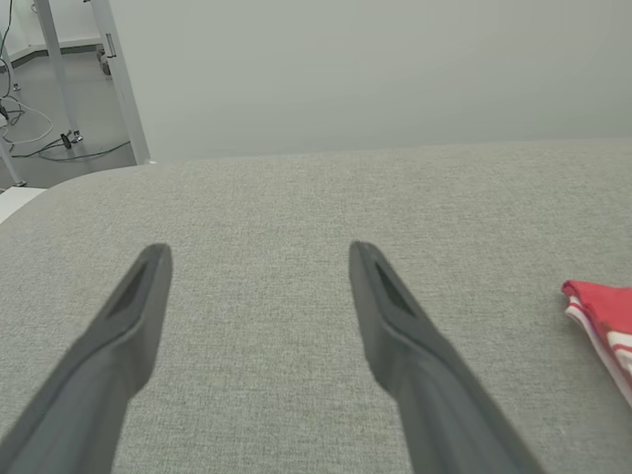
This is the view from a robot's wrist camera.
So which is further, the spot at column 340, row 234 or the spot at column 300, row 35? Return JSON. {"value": "spot at column 300, row 35"}
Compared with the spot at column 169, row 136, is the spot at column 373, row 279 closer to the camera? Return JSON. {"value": true}
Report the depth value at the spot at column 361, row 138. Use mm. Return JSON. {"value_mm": 716}
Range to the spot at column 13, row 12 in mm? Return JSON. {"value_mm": 2461}
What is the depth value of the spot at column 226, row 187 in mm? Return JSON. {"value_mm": 408}
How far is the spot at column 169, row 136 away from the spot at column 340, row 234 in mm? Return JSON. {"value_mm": 514}
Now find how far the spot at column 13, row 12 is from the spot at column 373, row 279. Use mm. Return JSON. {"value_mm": 3341}
